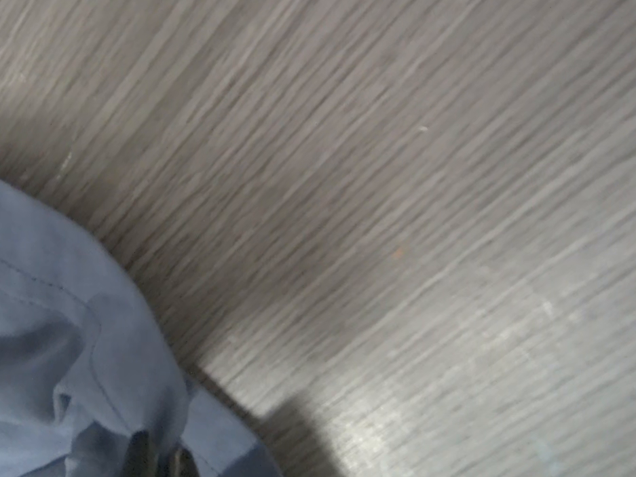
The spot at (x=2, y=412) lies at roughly 11.2 cm from the camera.
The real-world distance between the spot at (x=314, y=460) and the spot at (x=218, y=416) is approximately 2.7 cm.
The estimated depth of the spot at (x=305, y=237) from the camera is 11.3 cm.
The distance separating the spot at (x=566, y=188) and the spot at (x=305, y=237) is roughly 5.2 cm.
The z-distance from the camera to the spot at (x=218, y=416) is 12.3 cm.
